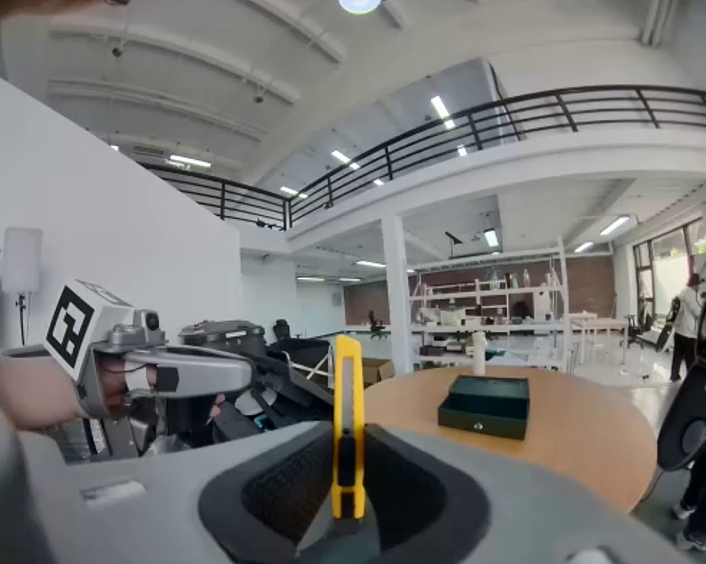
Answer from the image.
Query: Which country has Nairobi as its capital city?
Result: Nairobi is the capital city of Kenya.
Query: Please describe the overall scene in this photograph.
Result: The photograph shows a spacious white interior with a mezzanine bordered by a black railing and shelving in the background. In the foreground, a yellow utility knife stands upright between the dark jaws of a gripper, and a dark green box rests on a round wooden table. A second grey device bearing a black-and-white marker cube is visible on the left, and a person stands near the windows on the right.
Query: How much distance lies between the box seen at (490, 407) and the point at (395, 355), point to point (m)?
Result: 2.49
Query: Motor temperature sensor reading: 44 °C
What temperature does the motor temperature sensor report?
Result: The motor temperature sensor reports 44 °C.
Query: For this image, is the camera closer to the box seen at (490, 407) or not, when compared with the point at (403, 113)? Answer yes or no.
Result: yes
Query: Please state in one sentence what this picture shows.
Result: The picture shows a gripper with a yellow utility knife in front of a round wooden table holding a dark green box, inside a large white room with a mezzanine.
